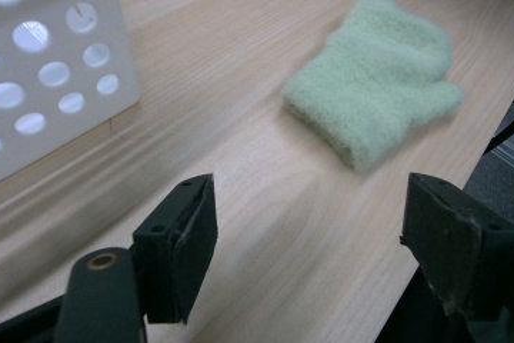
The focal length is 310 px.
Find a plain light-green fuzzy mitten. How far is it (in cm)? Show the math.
Pixel: (376, 79)
Edges: (331, 35), (422, 123)
Span in the image = sqrt((422 - 331)^2 + (123 - 35)^2) = 127 px
Actual span ≈ 7.1 cm
Depth = focal length * actual span / span in the image = 310 * 7.1 / 127 = 17.3 cm
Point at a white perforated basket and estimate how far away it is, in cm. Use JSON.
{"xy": [26, 86], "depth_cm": 9.8}
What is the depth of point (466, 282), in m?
0.068
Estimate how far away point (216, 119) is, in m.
0.153
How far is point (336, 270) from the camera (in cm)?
13.0
